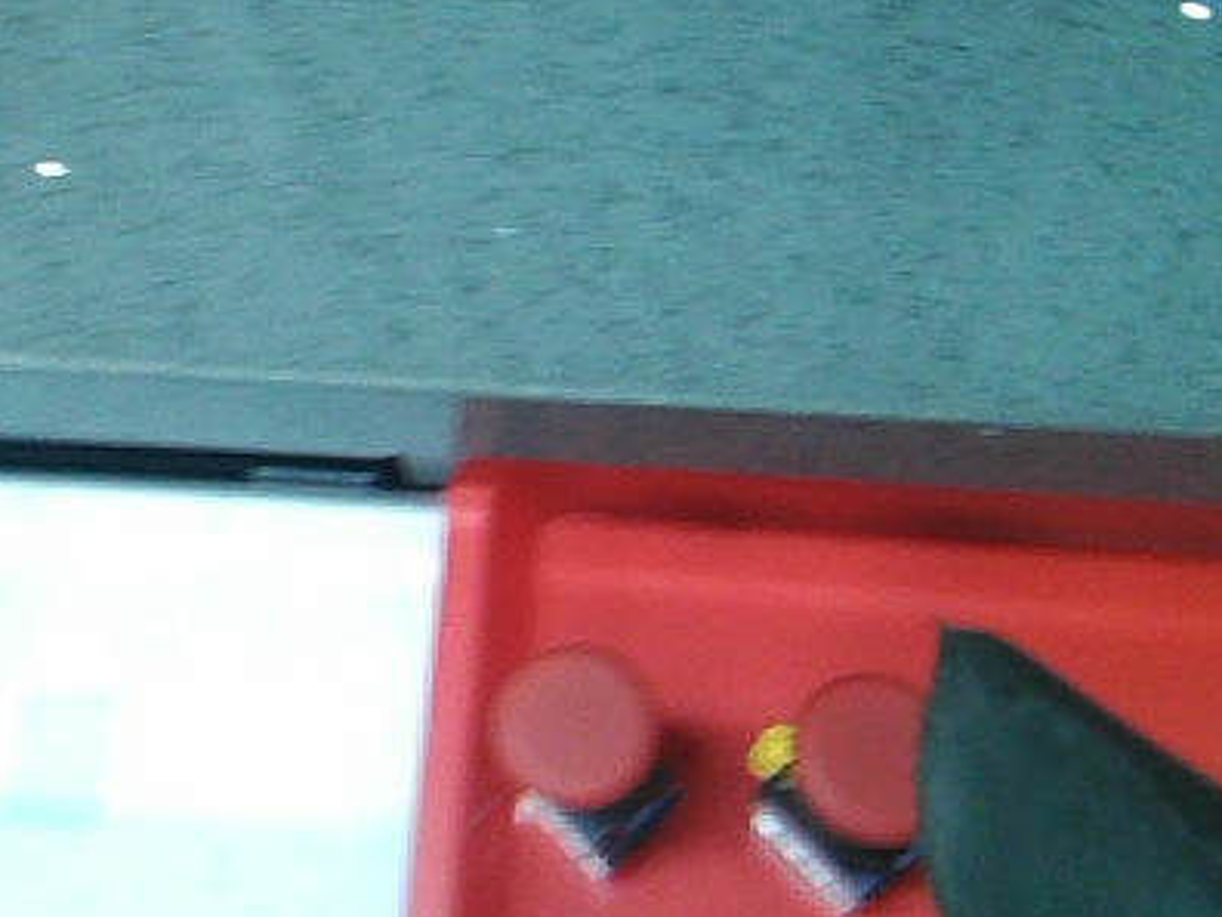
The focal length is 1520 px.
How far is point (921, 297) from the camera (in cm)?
37.3
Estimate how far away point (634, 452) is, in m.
0.40
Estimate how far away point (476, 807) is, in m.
0.39
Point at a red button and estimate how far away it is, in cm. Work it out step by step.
Pixel: (575, 724)
Edges: (492, 727), (658, 727)
Apparent size = 658 - 492 = 166 px
Physical size: about 3.8 cm
Distance from the camera = focal length * physical size / apparent size = 1520 * 3.8 / 166 = 34.8 cm
